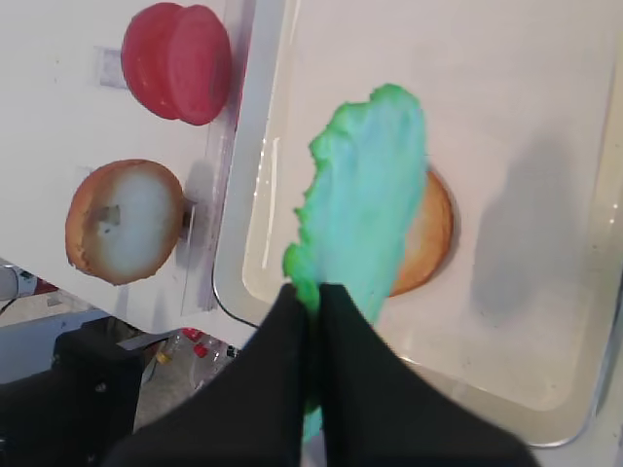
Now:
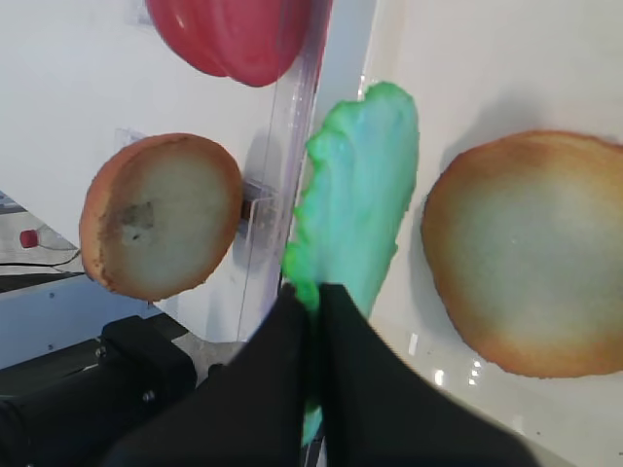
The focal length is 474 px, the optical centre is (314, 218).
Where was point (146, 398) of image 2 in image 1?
[99, 389]
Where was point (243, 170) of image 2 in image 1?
[184, 188]
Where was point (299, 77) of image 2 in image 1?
[225, 121]
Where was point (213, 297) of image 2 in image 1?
[159, 295]
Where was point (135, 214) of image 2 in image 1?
[108, 214]
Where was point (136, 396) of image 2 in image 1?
[89, 389]
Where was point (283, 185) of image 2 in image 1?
[215, 198]
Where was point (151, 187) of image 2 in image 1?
[119, 194]
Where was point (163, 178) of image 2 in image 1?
[127, 189]
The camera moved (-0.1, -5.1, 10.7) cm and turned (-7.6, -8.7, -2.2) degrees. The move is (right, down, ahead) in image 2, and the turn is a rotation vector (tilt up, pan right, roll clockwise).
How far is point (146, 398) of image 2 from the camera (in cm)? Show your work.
Match in image 1: (99, 389)
Lens distortion: small
Without the rotation = (99, 389) rotated by (7.6, 8.7, 2.2) degrees = (182, 307)
Shift in y = 307 − 398 = -91 px
Pixels from centre = 307 − 218 = 89 px
Depth = (focal length × move down − pixels from centre × move ahead) / shift = (474 × (-5.1) − 89 × 10.7) / (-91) = (-2417.4 − 952.3) / (-91) = -3369.7 / (-91) = 37.0 cm
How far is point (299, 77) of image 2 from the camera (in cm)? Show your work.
Match in image 1: (225, 121)
Lens distortion: small
Without the rotation = (225, 121) rotated by (7.6, 8.7, 2.2) degrees = (301, 53)
Shift in y = 53 − 77 = -24 px
Pixels from centre = 53 − 218 = -165 px
Depth = (focal length × move down − pixels from centre × move ahead) / shift = (474 × (-5.1) − (-165) × 10.7) / (-24) = (-2417.4 − (-1765.5)) / (-24) = -651.9 / (-24) = 27.2 cm
